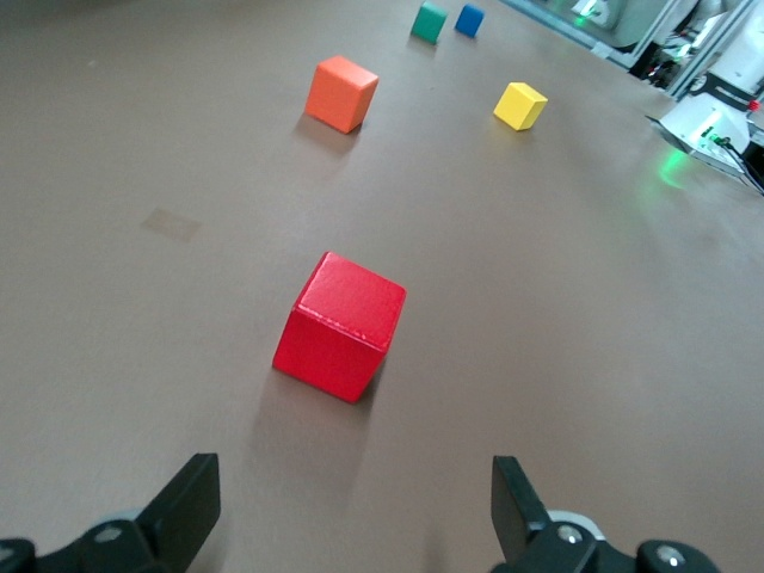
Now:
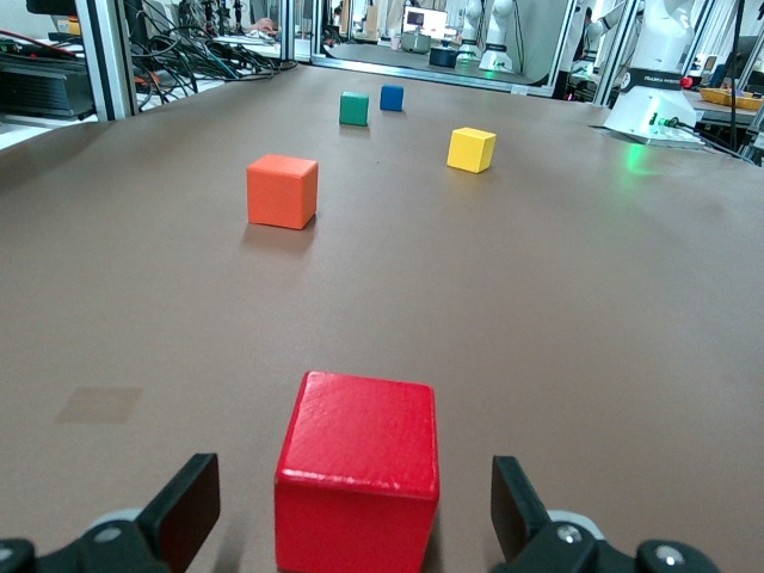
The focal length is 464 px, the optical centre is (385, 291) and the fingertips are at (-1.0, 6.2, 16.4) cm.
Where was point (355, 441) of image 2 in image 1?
[346, 303]
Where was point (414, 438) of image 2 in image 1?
[383, 315]
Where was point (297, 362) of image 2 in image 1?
[316, 243]
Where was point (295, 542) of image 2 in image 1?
[290, 351]
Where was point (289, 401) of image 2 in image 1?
[305, 269]
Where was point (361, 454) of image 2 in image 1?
[348, 312]
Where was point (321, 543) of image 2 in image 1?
[305, 358]
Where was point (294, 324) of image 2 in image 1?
[320, 213]
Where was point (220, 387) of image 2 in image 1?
[257, 243]
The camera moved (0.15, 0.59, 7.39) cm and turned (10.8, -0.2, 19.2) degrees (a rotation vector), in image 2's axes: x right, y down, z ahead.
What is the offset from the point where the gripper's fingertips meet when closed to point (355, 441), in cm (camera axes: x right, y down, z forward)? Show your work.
In image 1: (346, 303)
Lens distortion: small
With the camera's turn undone = (346, 303) rotated by (-10.8, 0.2, -19.2) degrees = (368, 403)
Shift in y = 403 - 441 = -38 px
Pixels from centre = 403 - 291 = 112 px
Depth = (focal length * move down - pixels from centre * move ahead) / shift = (464 * 0.59 - 112 * 7.39) / (-38) = (273.76 - 827.68) / (-38) = -553.92 / (-38) = 14.6 cm
Right of the camera = (x - centre x) * depth / focal length = (355 - 385) * 14.6 / 464 = -0.9 cm
Down from the camera = (y - centre y) * depth / focal length = (441 - 291) * 14.6 / 464 = 4.7 cm
From the fingertips = (right, down, depth) - fingertips = (-0.9, 4.7, 14.6) - (-1.0, 6.2, 16.4) = (0.1, -1.5, -1.8) cm
Between the fingers? maybe
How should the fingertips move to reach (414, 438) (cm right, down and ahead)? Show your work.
In image 1: (383, 315)
Lens distortion: small
With the camera's turn undone = (383, 315) rotated by (-10.8, 0.2, -19.2) degrees = (408, 402)
Shift in y = 402 - 438 = -36 px
Pixels from centre = 402 - 291 = 111 px
Depth = (focal length * move down - pixels from centre * move ahead) / shift = (464 * 0.59 - 111 * 7.39) / (-36) = (273.76 - 820.29) / (-36) = -546.53 / (-36) = 15.2 cm
Right of the camera = (x - centre x) * depth / focal length = (414 - 385) * 15.2 / 464 = 0.9 cm
Down from the camera = (y - centre y) * depth / focal length = (438 - 291) * 15.2 / 464 = 4.8 cm
From the fingertips = (right, down, depth) - fingertips = (0.9, 4.8, 15.2) - (-1.0, 6.2, 16.4) = (1.9, -1.4, -1.2) cm
Between the fingers? maybe
